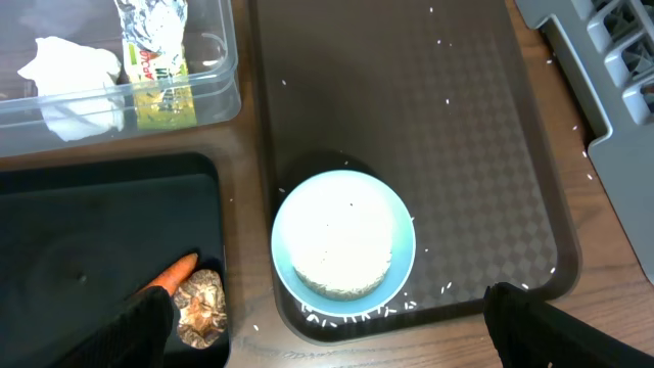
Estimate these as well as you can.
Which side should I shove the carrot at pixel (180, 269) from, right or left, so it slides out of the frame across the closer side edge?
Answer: right
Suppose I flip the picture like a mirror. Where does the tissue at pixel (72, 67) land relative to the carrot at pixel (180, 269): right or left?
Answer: right
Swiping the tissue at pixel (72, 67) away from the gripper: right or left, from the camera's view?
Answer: left
